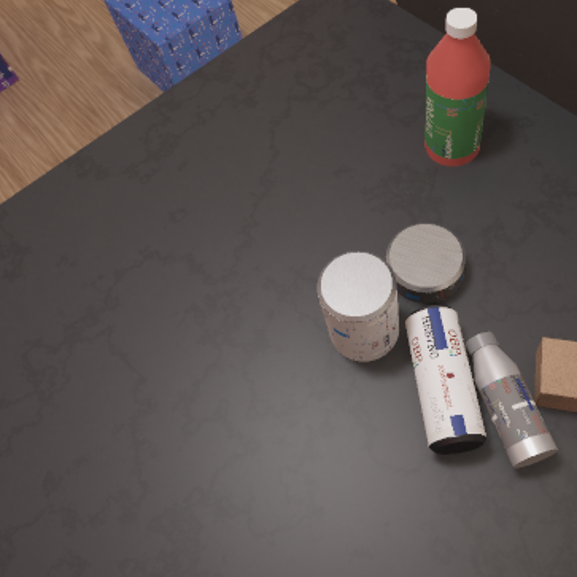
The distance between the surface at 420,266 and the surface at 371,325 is 12 centimeters.
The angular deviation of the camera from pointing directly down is 28 deg.
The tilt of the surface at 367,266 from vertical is 90 deg.
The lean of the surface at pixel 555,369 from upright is 90 deg.
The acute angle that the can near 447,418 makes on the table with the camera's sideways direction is 85 deg.
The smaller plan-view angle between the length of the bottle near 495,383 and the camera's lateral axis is 75 deg.
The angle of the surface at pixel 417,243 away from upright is 90 deg.
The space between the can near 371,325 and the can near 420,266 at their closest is 2 centimeters.
